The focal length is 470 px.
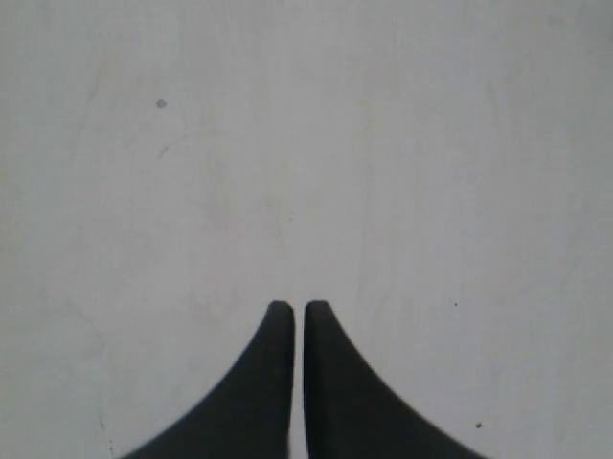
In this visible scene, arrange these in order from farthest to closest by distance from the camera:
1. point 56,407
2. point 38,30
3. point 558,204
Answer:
point 558,204 > point 56,407 > point 38,30

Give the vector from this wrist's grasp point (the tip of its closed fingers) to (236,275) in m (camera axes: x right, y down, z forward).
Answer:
(-0.037, 0.004, 0.139)

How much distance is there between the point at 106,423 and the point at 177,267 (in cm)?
9.3

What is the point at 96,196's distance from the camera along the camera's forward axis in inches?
9.60

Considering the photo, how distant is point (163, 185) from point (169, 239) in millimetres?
29

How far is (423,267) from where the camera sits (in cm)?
27.5

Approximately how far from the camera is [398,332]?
0.278 m

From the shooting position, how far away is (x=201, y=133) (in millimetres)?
248

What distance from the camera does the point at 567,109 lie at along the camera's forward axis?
27.8 cm

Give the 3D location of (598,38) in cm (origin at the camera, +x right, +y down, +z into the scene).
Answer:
(17.0, -9.9, 27.6)

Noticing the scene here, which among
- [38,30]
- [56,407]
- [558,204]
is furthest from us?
[558,204]

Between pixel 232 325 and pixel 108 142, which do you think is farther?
pixel 232 325

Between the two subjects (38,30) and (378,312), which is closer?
(38,30)

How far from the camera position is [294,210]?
0.260m

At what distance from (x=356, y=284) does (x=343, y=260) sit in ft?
0.054

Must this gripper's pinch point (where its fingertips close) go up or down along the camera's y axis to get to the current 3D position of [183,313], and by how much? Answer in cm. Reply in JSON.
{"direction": "down", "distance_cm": 2.4}

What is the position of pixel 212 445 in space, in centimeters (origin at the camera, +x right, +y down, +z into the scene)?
(-1.2, 3.0, 6.1)

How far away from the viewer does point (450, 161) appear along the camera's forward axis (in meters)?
0.270

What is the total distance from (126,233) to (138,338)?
0.189 feet

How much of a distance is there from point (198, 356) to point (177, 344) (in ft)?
0.043

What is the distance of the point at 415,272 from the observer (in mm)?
275

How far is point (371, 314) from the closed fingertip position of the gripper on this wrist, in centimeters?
16.1

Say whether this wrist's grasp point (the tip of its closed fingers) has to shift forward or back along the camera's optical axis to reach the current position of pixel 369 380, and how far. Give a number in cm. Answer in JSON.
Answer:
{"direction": "back", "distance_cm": 3.9}

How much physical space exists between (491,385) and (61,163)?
10.84 inches

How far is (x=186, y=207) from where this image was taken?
0.824ft

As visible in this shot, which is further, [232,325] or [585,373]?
[585,373]

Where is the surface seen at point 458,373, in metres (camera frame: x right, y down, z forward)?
(0.092, 0.099, 0.287)
